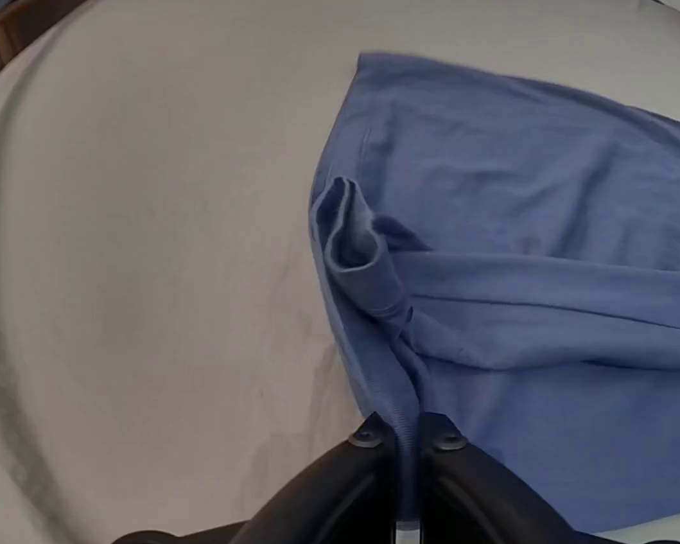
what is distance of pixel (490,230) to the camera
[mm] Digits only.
182
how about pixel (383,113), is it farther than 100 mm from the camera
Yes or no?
Yes
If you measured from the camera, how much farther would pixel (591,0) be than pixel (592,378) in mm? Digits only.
332
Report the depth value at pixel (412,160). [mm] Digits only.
216
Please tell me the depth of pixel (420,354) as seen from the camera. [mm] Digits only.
152
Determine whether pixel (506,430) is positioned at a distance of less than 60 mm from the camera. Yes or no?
No
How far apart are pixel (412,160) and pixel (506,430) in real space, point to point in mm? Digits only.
162
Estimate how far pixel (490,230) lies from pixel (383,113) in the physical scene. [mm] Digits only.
122
